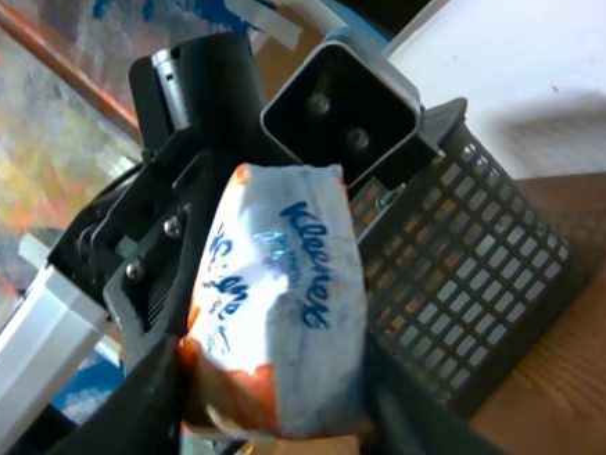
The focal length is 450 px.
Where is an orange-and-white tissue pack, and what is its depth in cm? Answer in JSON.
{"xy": [273, 343], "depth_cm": 7.2}
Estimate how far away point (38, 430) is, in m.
0.365
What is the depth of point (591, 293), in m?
0.550
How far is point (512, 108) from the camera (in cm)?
74.4
